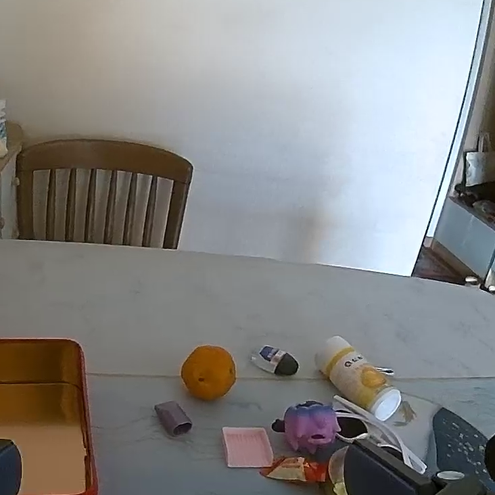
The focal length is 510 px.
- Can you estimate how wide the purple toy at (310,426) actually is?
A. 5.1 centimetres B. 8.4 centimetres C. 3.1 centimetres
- A
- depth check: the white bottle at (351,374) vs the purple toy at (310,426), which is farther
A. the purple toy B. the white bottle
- B
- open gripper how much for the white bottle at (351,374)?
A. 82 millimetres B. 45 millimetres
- B
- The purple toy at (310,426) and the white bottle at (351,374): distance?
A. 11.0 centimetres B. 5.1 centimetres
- A
